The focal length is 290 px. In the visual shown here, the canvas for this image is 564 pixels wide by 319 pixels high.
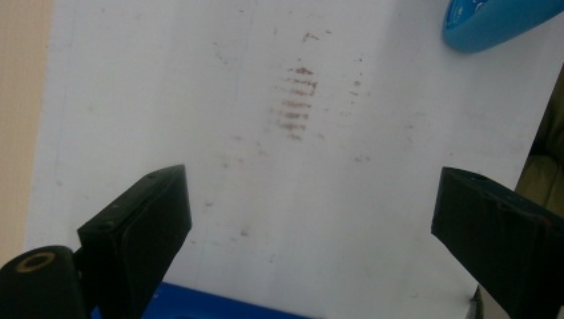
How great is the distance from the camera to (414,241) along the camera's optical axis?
0.305 meters

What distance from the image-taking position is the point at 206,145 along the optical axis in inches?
11.89

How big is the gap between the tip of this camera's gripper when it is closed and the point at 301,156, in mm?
185

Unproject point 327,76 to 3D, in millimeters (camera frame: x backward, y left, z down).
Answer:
(-287, -45, -83)

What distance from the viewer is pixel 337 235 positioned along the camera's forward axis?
308 mm

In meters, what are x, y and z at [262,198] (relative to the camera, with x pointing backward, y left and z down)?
(-0.306, 0.021, 0.041)

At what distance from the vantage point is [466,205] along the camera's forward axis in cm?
7.8

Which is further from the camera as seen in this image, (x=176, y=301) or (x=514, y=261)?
(x=176, y=301)

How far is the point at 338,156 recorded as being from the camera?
29.6cm

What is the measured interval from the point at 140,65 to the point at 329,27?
19.5 centimetres

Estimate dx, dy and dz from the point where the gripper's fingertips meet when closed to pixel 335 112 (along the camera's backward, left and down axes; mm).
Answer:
(-177, -44, -55)

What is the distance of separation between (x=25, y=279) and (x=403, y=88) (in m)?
0.301

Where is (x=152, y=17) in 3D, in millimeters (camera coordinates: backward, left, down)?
(-287, 130, -142)

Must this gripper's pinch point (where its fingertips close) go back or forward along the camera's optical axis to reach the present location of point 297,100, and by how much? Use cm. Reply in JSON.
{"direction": "forward", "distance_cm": 17.8}

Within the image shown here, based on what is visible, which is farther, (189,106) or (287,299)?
(287,299)

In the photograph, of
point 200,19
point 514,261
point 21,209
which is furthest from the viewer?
point 21,209

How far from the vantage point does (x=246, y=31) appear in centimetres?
28.5

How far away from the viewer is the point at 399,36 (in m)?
0.279

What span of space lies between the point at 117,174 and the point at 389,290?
32.1 centimetres

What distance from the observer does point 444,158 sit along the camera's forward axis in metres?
0.292

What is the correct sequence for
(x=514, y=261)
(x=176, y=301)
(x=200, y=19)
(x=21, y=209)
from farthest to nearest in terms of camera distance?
(x=21, y=209), (x=176, y=301), (x=200, y=19), (x=514, y=261)

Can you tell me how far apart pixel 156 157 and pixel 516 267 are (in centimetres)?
30.8

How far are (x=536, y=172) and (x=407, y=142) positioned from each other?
0.942ft

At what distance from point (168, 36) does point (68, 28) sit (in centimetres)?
10.5

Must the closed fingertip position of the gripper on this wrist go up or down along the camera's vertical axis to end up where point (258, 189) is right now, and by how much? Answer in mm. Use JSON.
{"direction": "down", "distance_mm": 24}

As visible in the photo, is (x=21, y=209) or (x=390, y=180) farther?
(x=21, y=209)

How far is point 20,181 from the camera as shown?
338 millimetres
